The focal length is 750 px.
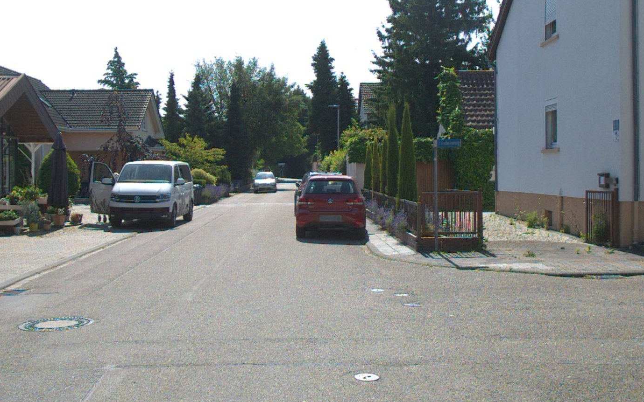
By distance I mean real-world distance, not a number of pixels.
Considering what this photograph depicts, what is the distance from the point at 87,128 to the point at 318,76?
2979 cm

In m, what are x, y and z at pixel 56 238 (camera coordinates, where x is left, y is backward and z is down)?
(6.93, -19.68, 0.92)

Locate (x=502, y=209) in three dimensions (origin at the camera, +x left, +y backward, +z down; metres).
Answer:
(-5.79, -24.24, 0.25)

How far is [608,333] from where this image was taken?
7.44m

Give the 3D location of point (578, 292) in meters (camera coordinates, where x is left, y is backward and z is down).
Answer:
(-3.40, -10.08, 1.16)

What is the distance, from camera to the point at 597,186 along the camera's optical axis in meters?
16.5

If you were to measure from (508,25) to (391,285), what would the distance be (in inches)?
580

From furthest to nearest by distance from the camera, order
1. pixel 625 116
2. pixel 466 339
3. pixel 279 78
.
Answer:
1. pixel 279 78
2. pixel 625 116
3. pixel 466 339

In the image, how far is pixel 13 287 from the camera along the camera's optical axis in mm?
11448

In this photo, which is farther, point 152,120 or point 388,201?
point 152,120

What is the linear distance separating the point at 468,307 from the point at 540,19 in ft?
43.4

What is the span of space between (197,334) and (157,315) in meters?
1.24

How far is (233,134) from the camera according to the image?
63.9m

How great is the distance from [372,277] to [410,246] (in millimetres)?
4645

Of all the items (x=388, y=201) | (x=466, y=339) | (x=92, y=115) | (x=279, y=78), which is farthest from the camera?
(x=279, y=78)

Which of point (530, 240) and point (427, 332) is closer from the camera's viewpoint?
point (427, 332)

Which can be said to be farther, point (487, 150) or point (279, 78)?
point (279, 78)

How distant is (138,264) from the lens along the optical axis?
45.6 feet

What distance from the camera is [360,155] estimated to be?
29554 millimetres

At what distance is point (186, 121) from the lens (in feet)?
200

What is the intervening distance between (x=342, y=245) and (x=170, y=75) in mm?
46963

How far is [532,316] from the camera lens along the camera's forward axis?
835 centimetres

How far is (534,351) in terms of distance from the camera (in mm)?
6698
